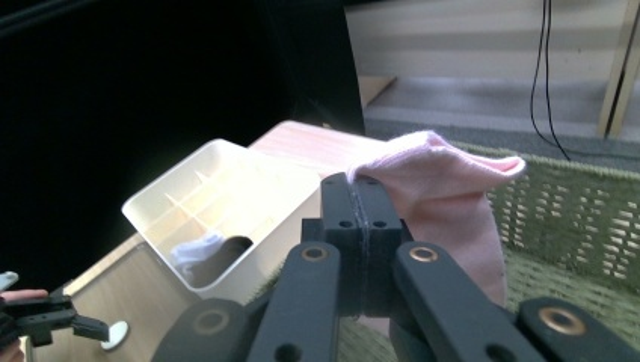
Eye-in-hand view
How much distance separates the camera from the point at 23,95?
101.8 cm.
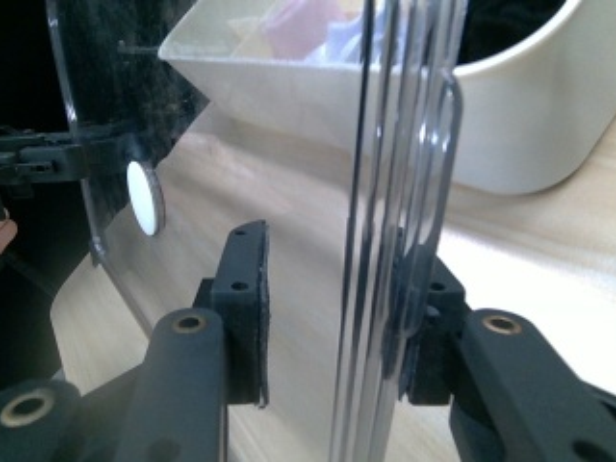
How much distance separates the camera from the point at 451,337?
7.6 cm.
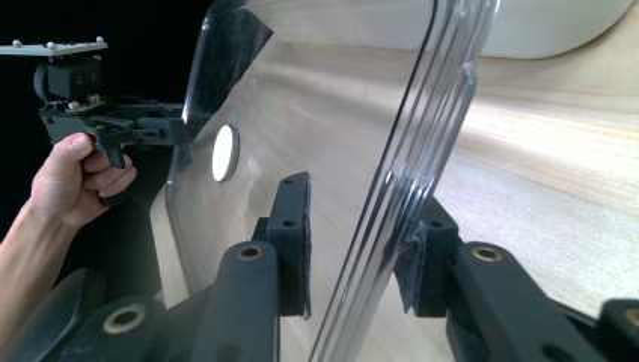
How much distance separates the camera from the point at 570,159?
11.0 cm.
